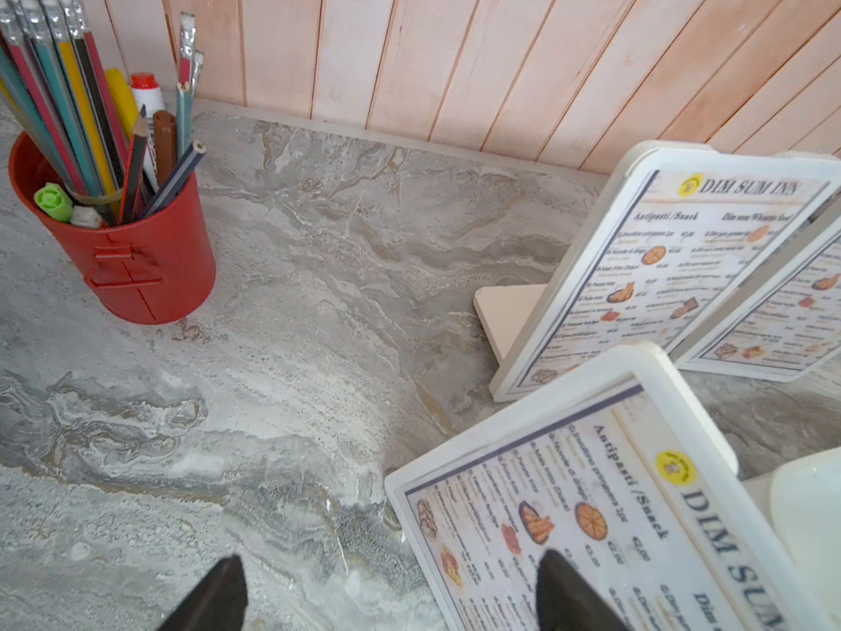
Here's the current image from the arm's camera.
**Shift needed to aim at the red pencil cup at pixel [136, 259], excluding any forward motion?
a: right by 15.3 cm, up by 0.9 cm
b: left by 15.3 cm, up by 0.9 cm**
b

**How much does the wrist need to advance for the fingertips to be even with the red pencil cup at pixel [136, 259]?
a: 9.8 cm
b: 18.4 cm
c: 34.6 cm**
b

